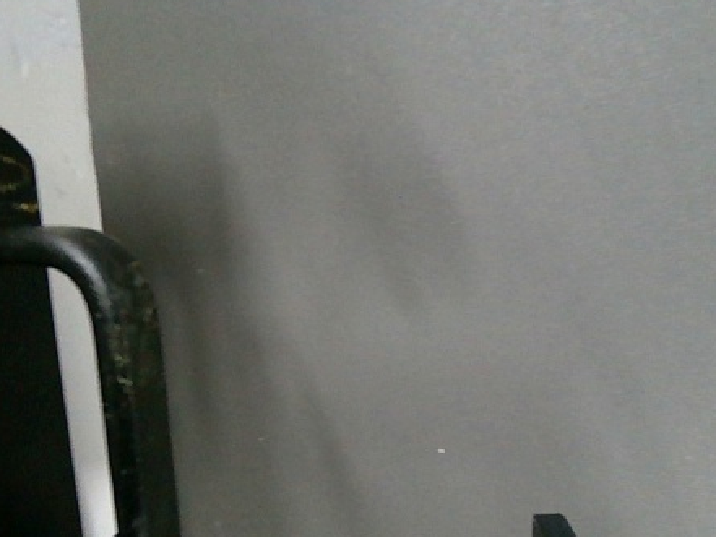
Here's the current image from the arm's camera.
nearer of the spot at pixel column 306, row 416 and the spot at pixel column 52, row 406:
The spot at pixel column 52, row 406
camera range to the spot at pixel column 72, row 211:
0.160 m
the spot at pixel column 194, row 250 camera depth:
0.291 m
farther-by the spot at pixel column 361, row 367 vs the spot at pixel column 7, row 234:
0.143 m
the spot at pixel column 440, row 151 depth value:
0.256 m
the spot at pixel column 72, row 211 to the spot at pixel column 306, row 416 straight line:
0.155 m
